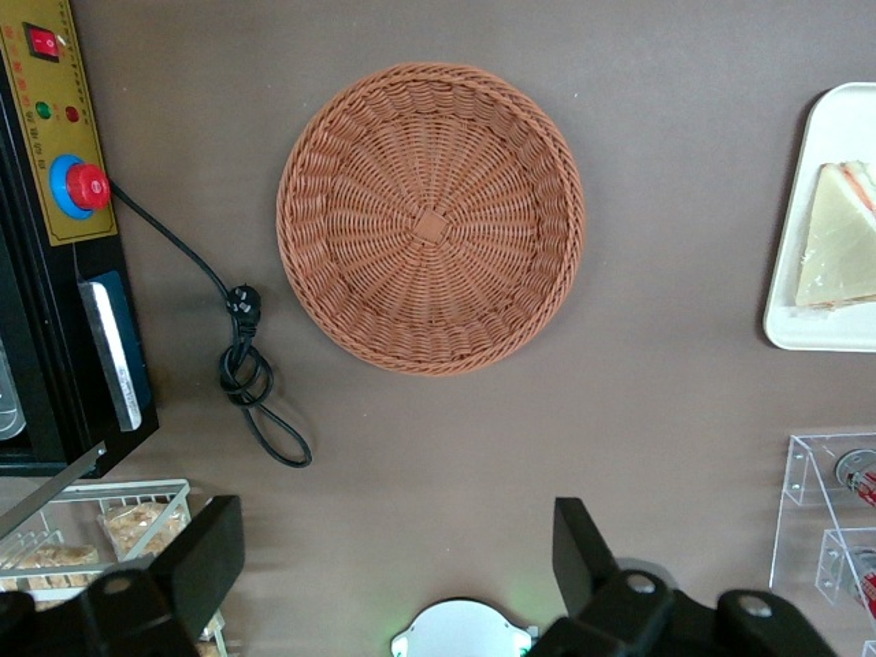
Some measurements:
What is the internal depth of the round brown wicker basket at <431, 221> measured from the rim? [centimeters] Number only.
4.3
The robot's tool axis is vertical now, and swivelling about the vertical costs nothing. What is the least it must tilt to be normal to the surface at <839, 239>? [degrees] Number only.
90
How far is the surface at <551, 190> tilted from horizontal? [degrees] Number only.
62
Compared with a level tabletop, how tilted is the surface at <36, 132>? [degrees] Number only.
87
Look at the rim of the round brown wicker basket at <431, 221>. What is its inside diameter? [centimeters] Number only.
27.4
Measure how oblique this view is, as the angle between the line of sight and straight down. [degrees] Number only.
17
